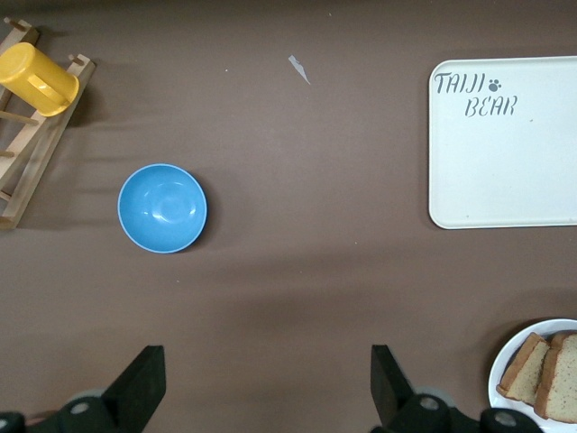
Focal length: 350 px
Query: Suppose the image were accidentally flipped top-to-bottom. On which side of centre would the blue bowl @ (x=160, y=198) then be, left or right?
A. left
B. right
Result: A.
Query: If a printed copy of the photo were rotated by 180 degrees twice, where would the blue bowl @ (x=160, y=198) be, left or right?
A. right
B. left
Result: B.
